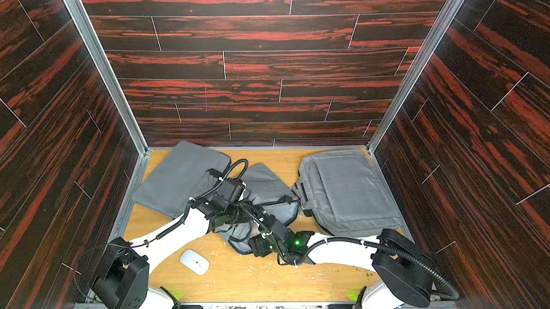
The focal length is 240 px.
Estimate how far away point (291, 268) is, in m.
0.848
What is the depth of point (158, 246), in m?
0.472
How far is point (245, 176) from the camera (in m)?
1.033
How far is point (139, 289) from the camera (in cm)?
43.2
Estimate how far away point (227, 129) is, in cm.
115.3
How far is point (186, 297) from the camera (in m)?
0.799
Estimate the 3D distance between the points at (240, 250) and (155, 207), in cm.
39.6
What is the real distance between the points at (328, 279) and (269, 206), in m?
0.320
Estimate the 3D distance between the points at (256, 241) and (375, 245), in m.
0.368
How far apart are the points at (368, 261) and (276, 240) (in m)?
0.248
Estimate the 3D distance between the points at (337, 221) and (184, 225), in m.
0.600
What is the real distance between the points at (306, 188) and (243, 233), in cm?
35.9
